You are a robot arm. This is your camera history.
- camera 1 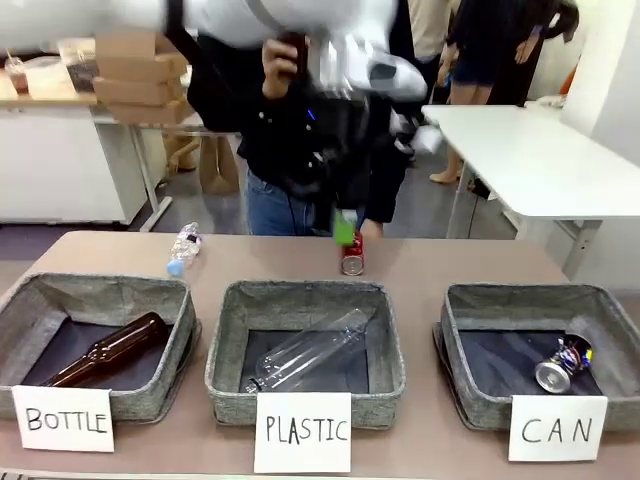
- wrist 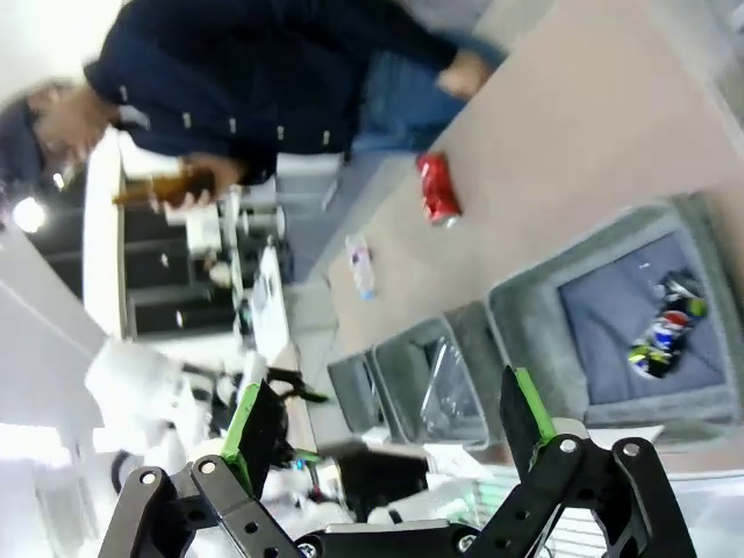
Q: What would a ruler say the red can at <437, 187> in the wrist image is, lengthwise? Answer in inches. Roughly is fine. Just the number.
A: 5
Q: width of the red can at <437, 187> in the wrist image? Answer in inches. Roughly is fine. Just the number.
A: 2
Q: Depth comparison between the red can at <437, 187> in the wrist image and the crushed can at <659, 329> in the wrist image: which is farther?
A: red can
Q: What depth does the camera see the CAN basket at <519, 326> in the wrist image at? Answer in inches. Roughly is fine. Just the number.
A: 21
